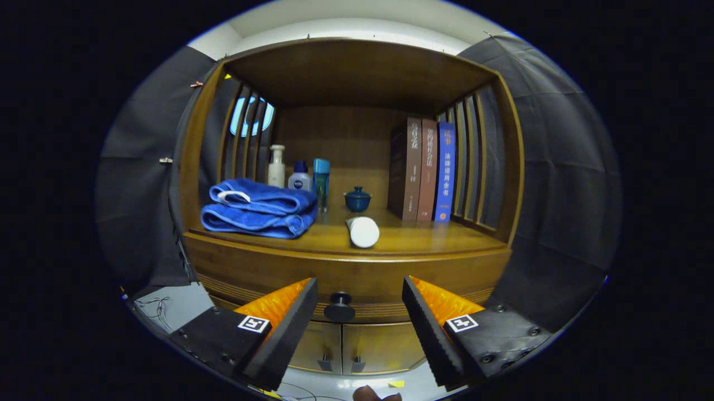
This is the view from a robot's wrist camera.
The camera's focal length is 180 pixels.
What's the distance to the blue cap seen at (321, 165) from the camera position? Reply in plain English.
Judging by eye, the blue cap seen at (321, 165) is 39.0 cm from the camera.
Let's figure out how wide the white cylinder seen at (363, 227) is. Reply in plain English.
To grasp the white cylinder seen at (363, 227), the gripper must open about 3.6 cm.
How far do you reckon the blue cap seen at (321, 165) is from the white cylinder seen at (363, 227)? Reply in plain English.
The segment joining the blue cap seen at (321, 165) and the white cylinder seen at (363, 227) has a length of 23.5 cm.
